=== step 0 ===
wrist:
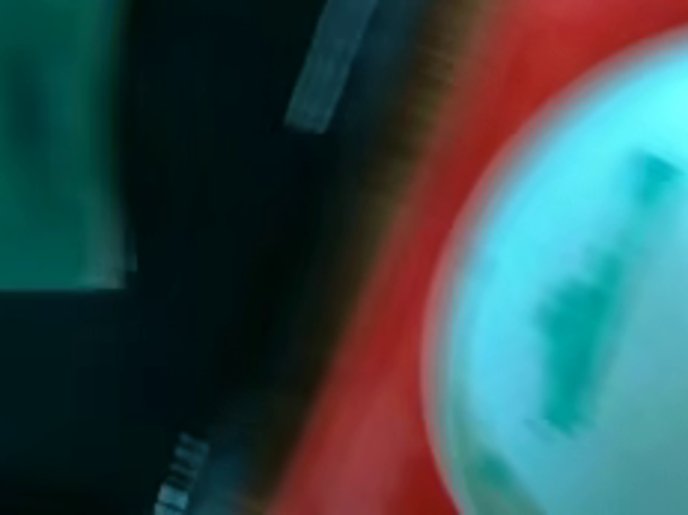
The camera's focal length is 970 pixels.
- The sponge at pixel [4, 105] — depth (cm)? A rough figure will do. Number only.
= 25
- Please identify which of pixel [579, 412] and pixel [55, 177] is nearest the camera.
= pixel [55, 177]
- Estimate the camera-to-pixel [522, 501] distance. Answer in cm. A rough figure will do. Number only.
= 30
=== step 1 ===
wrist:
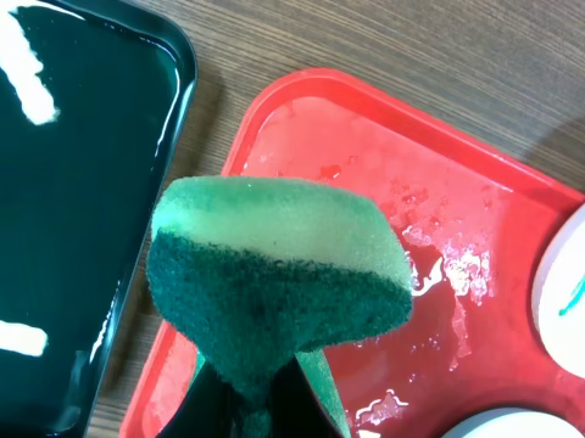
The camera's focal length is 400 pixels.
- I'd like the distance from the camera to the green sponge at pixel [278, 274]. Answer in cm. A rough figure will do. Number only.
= 7
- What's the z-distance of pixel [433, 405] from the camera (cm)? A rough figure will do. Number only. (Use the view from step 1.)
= 32
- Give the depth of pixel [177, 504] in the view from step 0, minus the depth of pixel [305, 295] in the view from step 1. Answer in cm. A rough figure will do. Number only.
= 22
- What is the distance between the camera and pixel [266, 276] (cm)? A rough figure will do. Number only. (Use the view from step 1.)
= 7
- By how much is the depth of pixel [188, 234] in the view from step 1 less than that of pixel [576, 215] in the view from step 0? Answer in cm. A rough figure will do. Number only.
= 21
